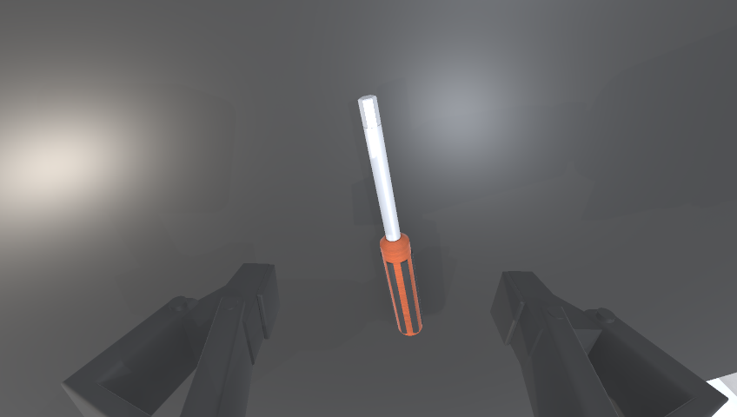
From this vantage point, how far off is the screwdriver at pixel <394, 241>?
14.0 cm
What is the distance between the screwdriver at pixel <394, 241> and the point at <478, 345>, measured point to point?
11.5 cm
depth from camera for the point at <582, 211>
15.0 cm
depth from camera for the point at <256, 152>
12.5 cm
